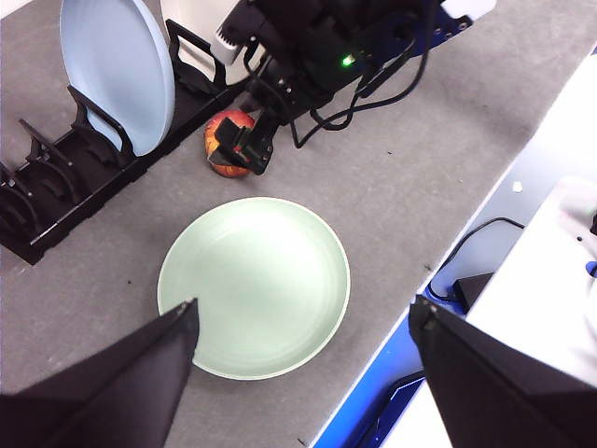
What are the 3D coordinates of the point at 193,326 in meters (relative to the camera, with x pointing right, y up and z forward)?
(-0.033, -0.030, 0.125)

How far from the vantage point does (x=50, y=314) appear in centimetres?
45.7

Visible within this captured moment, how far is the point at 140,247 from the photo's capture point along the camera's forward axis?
1.616 feet

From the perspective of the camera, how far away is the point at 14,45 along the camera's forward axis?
2.198ft

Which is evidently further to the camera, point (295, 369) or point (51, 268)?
point (51, 268)

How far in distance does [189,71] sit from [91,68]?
0.409 ft

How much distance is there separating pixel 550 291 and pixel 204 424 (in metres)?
0.377

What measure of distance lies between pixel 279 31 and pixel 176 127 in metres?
0.280

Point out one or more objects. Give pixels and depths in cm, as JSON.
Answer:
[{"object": "green plate", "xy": [254, 287], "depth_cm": 46.5}]

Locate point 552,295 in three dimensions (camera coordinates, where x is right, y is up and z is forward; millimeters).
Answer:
(261, -75, 450)

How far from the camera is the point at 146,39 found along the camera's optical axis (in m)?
0.458

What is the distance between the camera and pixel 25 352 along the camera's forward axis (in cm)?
43.8

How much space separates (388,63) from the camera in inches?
14.31

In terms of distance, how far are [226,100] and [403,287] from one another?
0.348 m

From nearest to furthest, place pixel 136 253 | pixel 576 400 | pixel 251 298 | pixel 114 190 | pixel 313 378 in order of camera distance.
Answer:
pixel 576 400
pixel 313 378
pixel 251 298
pixel 136 253
pixel 114 190

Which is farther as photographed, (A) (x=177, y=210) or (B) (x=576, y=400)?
(A) (x=177, y=210)

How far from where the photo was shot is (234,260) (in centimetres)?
48.0

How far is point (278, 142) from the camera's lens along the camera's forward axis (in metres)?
0.562
